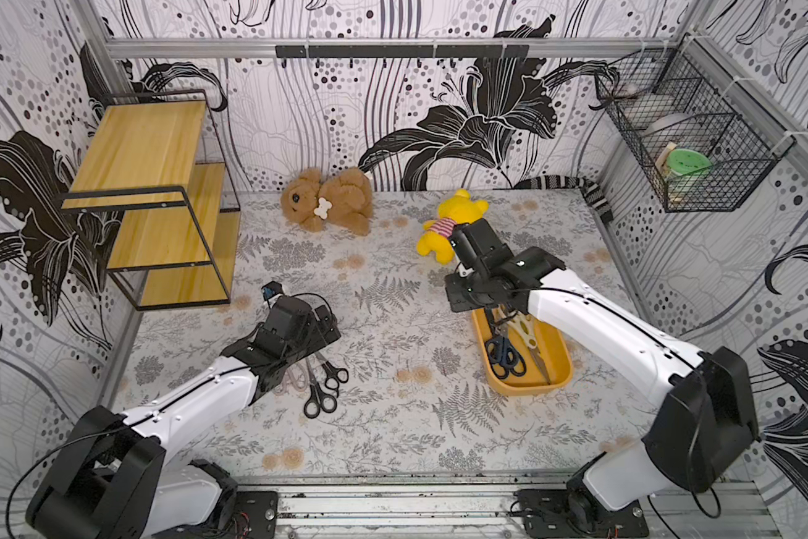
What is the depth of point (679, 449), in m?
0.44
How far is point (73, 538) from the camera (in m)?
0.41
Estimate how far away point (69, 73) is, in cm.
84.9
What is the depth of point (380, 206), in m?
1.21
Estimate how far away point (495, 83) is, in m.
1.04
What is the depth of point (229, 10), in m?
0.89
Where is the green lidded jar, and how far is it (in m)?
(682, 161), 0.812 m
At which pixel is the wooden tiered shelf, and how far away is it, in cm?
(160, 163), 80.8 cm
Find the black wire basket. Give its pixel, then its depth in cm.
(703, 144), 82.8 cm
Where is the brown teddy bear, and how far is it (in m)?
(344, 203), 1.080 m
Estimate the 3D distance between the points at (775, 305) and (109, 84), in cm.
132.5
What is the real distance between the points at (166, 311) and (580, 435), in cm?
88.9
